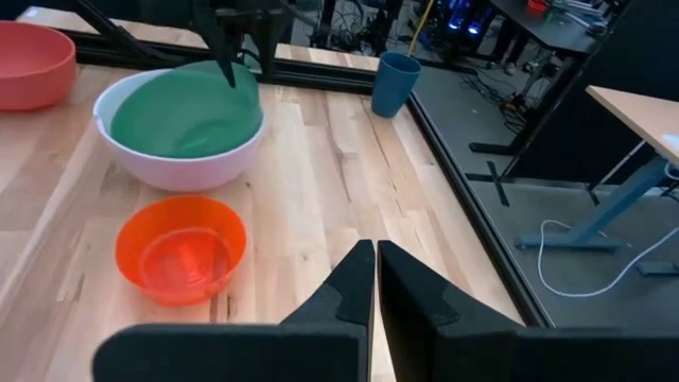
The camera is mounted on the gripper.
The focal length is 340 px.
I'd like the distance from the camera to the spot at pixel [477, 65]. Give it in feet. 12.7 feet
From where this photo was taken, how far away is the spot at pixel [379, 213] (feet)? 1.6 feet
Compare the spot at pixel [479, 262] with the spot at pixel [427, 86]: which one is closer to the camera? The spot at pixel [479, 262]
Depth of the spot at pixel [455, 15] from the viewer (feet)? 11.8 feet
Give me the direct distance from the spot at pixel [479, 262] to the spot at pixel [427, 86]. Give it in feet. 9.8 feet
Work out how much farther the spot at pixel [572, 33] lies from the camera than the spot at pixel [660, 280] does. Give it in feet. 1.3 feet
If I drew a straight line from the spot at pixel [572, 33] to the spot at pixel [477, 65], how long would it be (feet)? 5.0 feet
